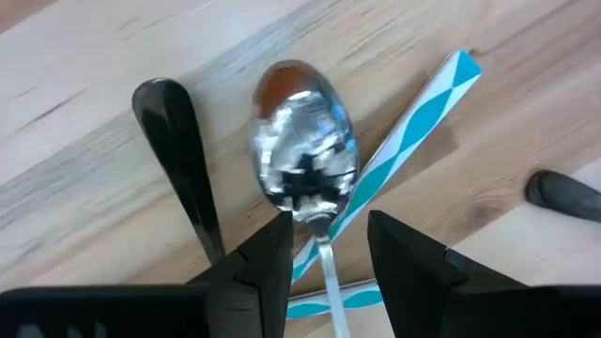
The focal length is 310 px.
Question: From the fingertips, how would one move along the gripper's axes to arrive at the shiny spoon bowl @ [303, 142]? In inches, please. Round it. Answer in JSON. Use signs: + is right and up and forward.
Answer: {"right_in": 0, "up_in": 1, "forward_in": 0}

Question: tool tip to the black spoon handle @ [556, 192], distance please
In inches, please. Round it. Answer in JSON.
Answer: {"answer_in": 5}

